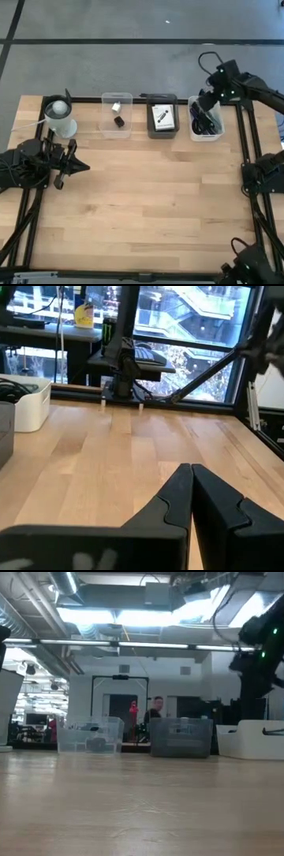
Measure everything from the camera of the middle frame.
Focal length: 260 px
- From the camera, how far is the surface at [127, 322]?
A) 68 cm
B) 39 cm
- A
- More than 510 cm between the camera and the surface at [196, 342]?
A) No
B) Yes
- A
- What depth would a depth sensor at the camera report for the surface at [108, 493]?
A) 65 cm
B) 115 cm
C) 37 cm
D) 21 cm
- C
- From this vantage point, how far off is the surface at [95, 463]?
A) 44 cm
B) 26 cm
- A
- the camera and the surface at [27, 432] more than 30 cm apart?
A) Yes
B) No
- A
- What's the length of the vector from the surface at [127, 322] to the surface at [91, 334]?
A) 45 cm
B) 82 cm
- A
